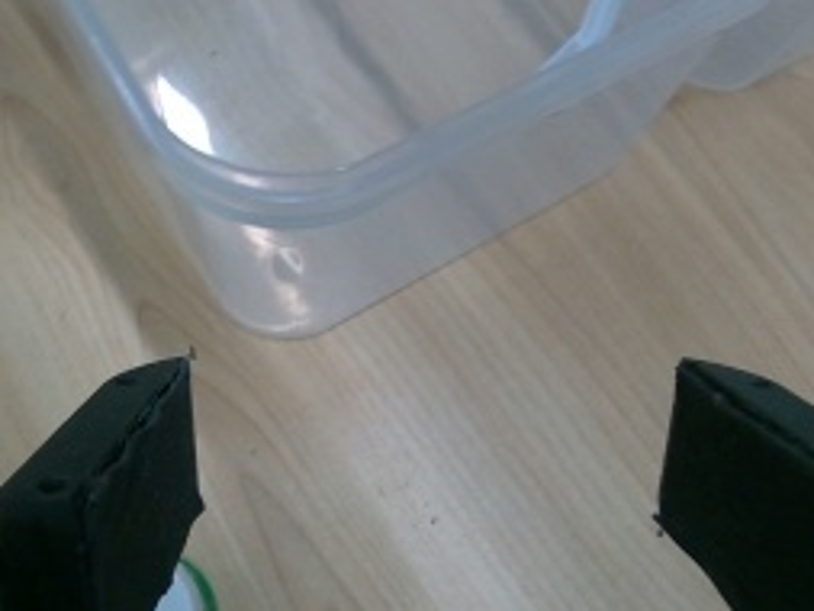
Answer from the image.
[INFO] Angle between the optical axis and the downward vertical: 24°
